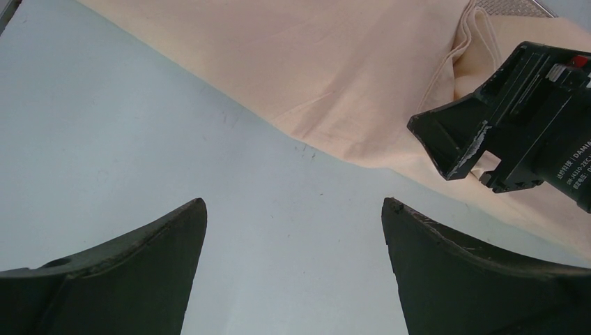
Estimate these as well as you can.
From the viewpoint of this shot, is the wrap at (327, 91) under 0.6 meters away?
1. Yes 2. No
1
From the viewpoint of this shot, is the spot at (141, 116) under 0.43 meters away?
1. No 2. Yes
2
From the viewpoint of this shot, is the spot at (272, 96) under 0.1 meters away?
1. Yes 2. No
2
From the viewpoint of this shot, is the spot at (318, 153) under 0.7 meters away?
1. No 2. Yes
2
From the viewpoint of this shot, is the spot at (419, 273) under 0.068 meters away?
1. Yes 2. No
2
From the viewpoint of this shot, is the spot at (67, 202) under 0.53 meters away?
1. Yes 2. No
1
